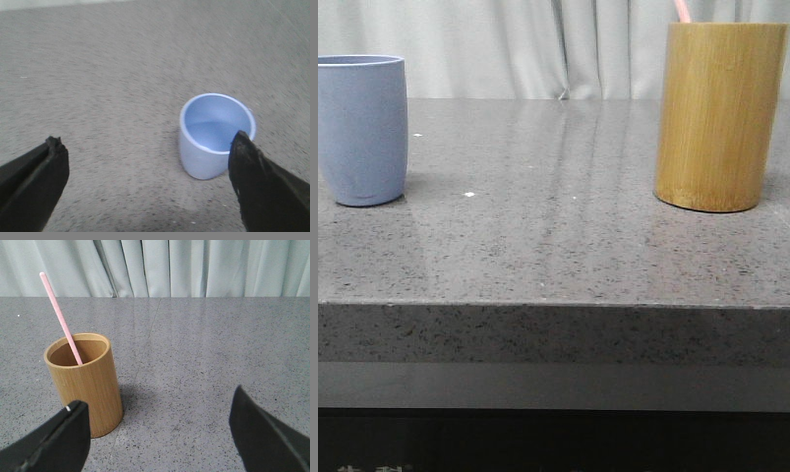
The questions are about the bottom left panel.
What's the distance between the gripper's fingertips and the pale pink chopstick located at <62, 320> (m)?
=> 0.251
With respect to the gripper, is the bamboo holder located at <87, 382> located on the left or on the right?
=> left
